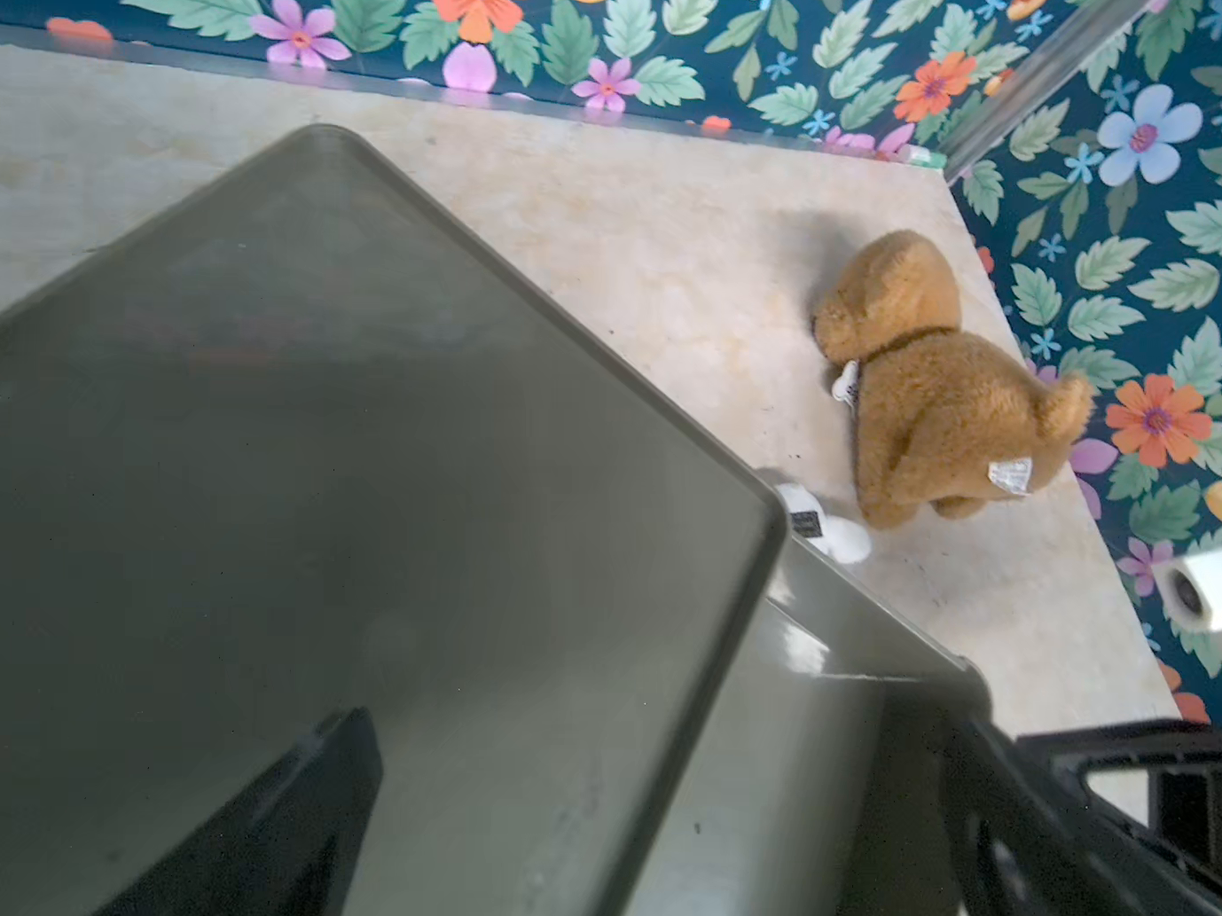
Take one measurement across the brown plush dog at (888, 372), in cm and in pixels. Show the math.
True span ≈ 19.3 cm
Endpoints: (817, 309), (998, 470)
Span in the image = √((998 − 817)² + (470 − 309)²) = 242 px
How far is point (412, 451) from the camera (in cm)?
17.0
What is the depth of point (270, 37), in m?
0.437
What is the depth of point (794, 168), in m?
0.636
